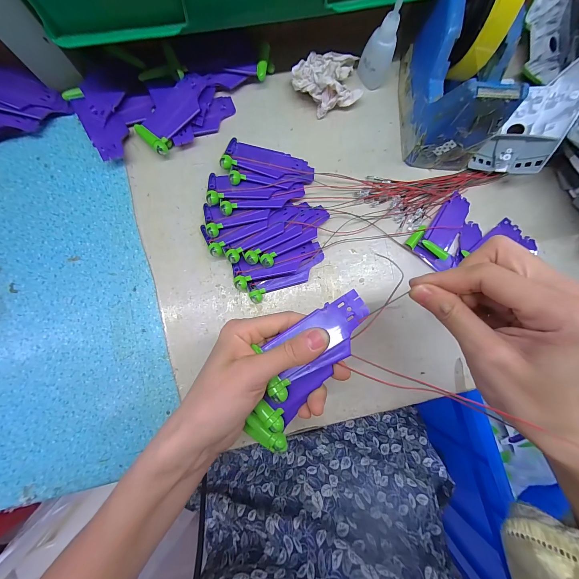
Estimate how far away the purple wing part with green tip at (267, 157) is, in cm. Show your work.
Edges: (224, 152), (313, 178)
Actual size ≈ 10.3 cm
Apparent size = sqrt((313 - 224)^2 + (178 - 152)^2) = 93 px
Focal length ≈ 260 px
Depth = focal length * actual size / apparent size = 260 * 10.3 / 93 = 28.8 cm
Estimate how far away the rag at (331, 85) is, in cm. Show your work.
Edges: (293, 89), (362, 89)
Actual size ≈ 7.6 cm
Apparent size = 362 - 293 = 69 px
Depth = focal length * actual size / apparent size = 260 * 7.6 / 69 = 28.6 cm
